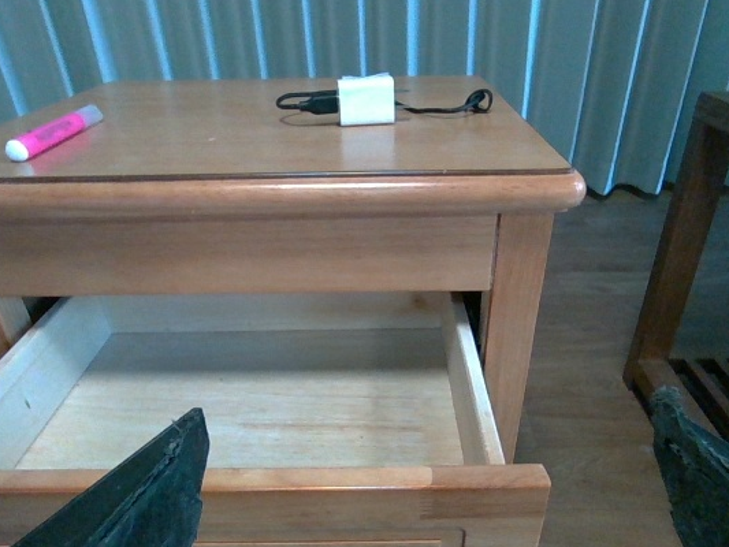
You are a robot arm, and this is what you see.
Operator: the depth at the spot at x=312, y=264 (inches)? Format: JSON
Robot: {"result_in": 15}
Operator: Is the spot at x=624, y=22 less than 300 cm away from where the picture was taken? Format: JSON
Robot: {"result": true}
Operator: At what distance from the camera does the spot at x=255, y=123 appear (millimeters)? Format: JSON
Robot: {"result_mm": 492}
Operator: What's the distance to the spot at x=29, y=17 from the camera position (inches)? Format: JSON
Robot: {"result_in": 58}
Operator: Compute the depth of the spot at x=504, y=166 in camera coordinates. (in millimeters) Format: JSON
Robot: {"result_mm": 367}
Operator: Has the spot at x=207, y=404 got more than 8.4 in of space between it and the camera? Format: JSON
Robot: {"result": true}
